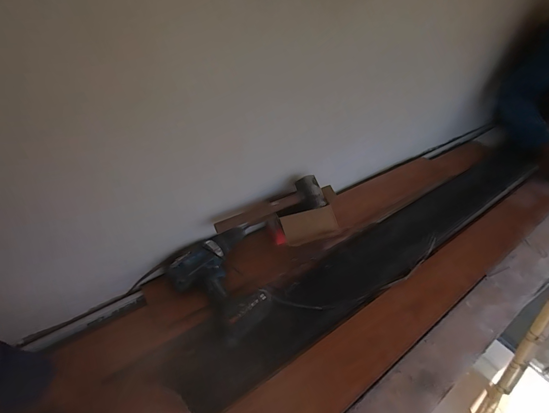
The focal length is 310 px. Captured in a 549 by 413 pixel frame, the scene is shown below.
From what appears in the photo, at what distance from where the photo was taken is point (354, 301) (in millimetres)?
674

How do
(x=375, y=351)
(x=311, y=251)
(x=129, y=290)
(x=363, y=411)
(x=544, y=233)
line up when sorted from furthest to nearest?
(x=544, y=233) > (x=311, y=251) > (x=129, y=290) > (x=375, y=351) > (x=363, y=411)

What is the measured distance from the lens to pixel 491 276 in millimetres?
736

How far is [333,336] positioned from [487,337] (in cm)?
31.9

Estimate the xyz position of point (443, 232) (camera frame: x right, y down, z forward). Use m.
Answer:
(0.459, 0.070, 0.841)

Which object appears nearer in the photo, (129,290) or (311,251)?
(129,290)

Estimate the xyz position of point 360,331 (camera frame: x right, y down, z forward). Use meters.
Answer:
(0.168, 0.243, 0.605)

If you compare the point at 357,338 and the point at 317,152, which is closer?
the point at 357,338

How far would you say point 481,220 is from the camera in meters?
0.902

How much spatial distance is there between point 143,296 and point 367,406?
18.52 inches

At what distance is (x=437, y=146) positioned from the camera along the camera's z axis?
45.05 inches

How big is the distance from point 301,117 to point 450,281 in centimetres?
51.6

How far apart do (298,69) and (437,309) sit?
580 mm

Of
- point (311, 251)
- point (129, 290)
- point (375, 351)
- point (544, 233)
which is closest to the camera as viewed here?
point (375, 351)

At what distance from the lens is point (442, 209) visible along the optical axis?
2.813 feet

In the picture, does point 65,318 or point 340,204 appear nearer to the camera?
point 65,318

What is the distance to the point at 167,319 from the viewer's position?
605mm

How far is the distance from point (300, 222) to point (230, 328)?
0.261 metres

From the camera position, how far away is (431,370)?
57.6 cm

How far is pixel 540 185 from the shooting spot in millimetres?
1026

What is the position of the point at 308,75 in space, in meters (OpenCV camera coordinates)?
(0.071, -0.274, 0.650)

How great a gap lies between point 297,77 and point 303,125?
0.132 meters

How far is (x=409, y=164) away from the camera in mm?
1036
